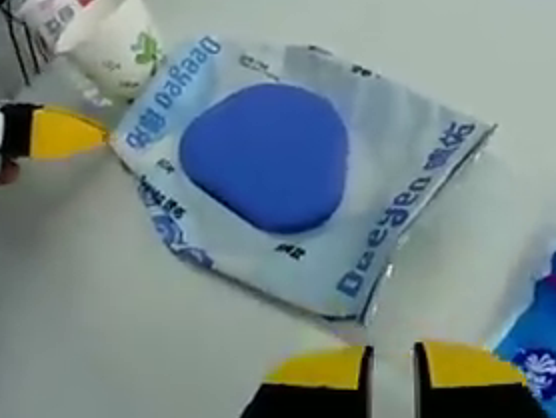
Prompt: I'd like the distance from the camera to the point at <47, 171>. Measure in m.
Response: 0.337

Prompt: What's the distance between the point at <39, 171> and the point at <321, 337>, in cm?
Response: 30.8

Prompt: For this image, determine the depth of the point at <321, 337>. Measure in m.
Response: 0.167

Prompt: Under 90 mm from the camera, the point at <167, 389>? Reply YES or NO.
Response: NO

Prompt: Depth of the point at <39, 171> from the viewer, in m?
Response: 0.345

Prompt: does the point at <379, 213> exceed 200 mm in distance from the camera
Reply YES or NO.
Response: NO

